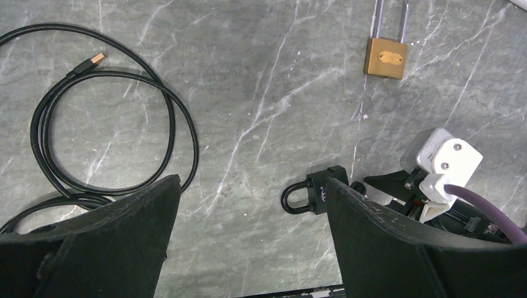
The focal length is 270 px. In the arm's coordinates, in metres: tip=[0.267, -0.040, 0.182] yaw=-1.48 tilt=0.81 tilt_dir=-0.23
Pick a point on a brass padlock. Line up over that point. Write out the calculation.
Brass padlock: pixel (386, 51)
Where the gripper would land: (211, 147)
Error right in the image ≈ 0.222 m
Error up in the image ≈ 0.122 m
Image right, in the arm's axes = (cos(yaw), sin(yaw)) = (cos(-1.48), sin(-1.48)) = (0.091, -0.996)
Image up, in the arm's axes = (-sin(yaw), cos(yaw)) = (0.996, 0.091)
Move = error right · image right + error up · image up = 0.222 · (0.091, -0.996) + 0.122 · (0.996, 0.091) = (0.142, -0.210) m
Target = tip + move = (0.267, -0.040) + (0.142, -0.210) = (0.409, -0.250) m
Distance to move = √(0.142² + (-0.210)²) = 0.254 m
Lined up already (within 0.02 m)? 0.254 ≥ 0.02, so no
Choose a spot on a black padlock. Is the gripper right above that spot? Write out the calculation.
Black padlock: pixel (313, 183)
Where the gripper would land: (211, 147)
Error right in the image ≈ 0.122 m
Error up in the image ≈ -0.045 m
Image right, in the arm's axes = (cos(yaw), sin(yaw)) = (cos(-1.48), sin(-1.48)) = (0.091, -0.996)
Image up, in the arm's axes = (-sin(yaw), cos(yaw)) = (0.996, 0.091)
Move = error right · image right + error up · image up = 0.122 · (0.091, -0.996) + (-0.045) · (0.996, 0.091) = (-0.034, -0.126) m
Target = tip + move = (0.267, -0.040) + (-0.034, -0.126) = (0.233, -0.166) m
Distance to move = √((-0.034)² + (-0.126)²) = 0.131 m
Lined up (within 0.02 m)? 0.131 ≥ 0.02, so no
